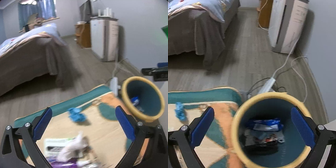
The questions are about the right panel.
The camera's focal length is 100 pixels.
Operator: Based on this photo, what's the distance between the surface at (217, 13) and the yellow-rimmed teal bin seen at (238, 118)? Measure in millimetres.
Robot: Roughly 668 mm.
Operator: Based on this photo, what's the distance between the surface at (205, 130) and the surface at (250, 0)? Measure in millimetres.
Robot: Roughly 3205 mm.
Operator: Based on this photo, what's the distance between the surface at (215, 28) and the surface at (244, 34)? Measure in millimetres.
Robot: Roughly 576 mm.
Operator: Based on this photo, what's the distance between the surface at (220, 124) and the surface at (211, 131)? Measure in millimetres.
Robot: Roughly 40 mm.
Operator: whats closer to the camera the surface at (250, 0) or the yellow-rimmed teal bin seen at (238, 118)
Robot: Should be the yellow-rimmed teal bin seen at (238, 118).
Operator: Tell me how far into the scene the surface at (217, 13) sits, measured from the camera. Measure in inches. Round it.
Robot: It's about 20 in away.
